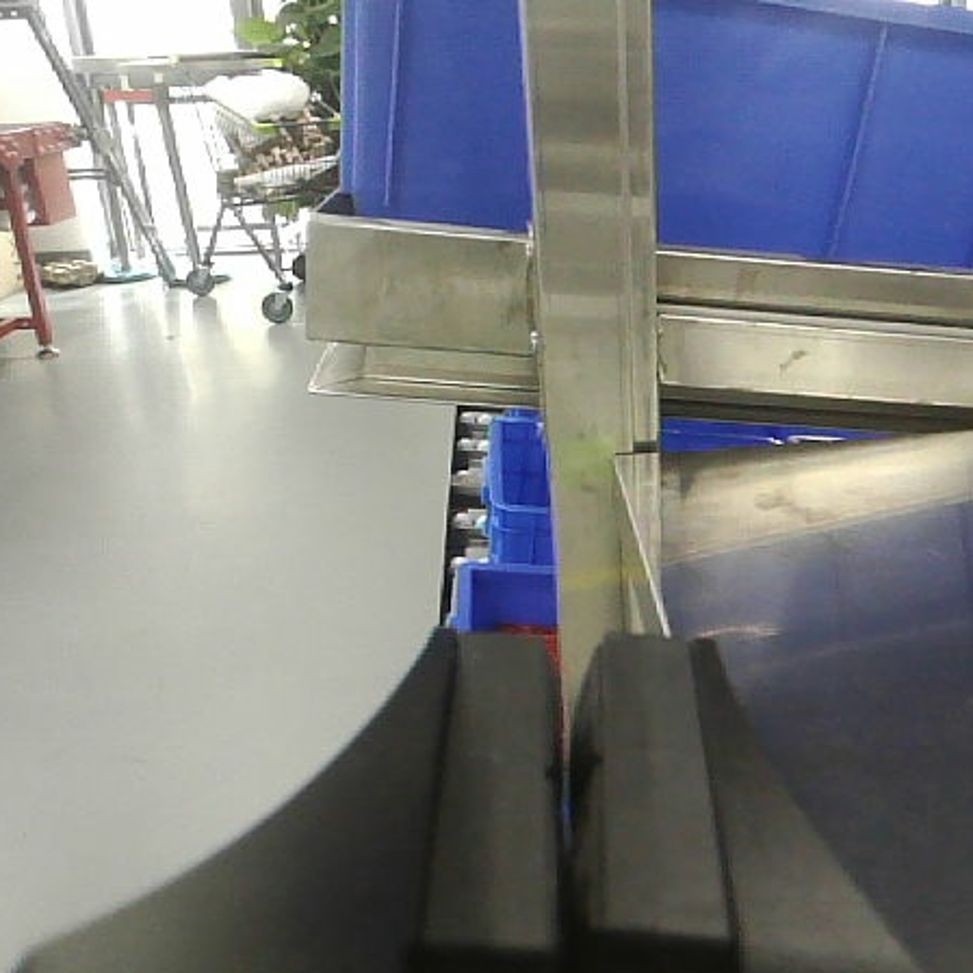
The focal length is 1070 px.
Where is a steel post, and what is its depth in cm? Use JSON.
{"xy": [590, 326], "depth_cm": 54.6}
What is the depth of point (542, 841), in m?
0.083
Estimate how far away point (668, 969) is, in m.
0.072
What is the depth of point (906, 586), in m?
0.416
